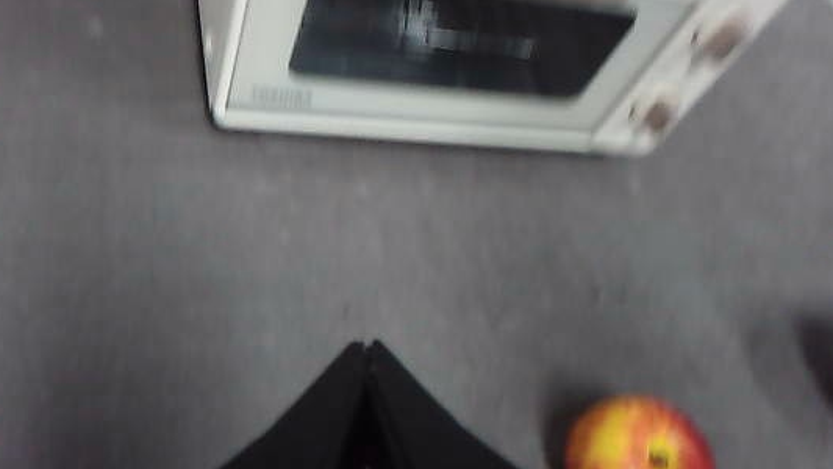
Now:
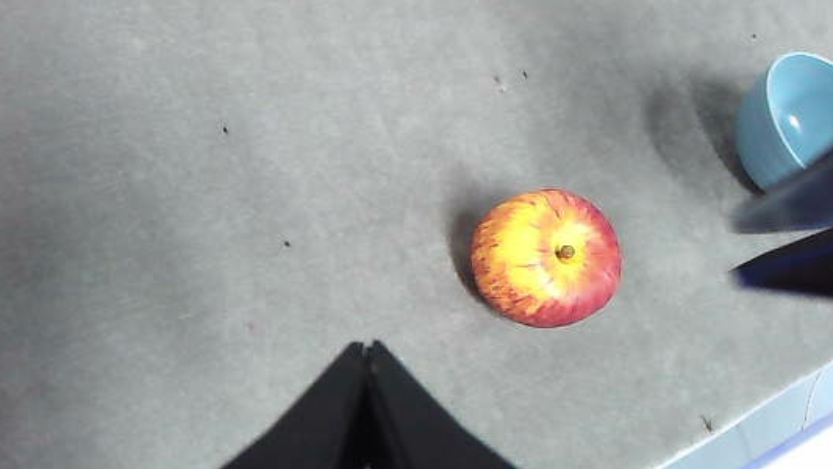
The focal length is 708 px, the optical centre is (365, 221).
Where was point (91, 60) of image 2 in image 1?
[245, 243]
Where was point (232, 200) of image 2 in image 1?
hidden
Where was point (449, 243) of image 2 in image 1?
[543, 441]
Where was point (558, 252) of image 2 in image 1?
[652, 459]
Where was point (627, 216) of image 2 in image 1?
[729, 443]
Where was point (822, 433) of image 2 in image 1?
out of view
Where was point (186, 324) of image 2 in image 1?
out of view
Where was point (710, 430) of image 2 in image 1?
out of view
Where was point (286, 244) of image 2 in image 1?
hidden
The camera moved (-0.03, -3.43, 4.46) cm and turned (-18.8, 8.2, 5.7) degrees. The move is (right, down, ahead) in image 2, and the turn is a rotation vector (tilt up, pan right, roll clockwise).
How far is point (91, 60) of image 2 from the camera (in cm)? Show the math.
In image 1: (245, 243)
Lens distortion: small
Without the rotation = (245, 243) rotated by (18.8, -8.2, -5.7) degrees = (120, 19)
Disparity in y = 19 - 60 = -41 px
Pixels from centre = 19 - 221 = -202 px
Depth = (focal length * move down - pixels from centre * move ahead) / disparity = (708 * (-3.43) - (-202) * 4.46) / (-41) = (-2428.44 - (-900.92)) / (-41) = -1527.52 / (-41) = 37.3 cm
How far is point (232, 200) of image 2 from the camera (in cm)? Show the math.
In image 1: hidden, so can't triangulate
Estimated depth ~ 37.4 cm
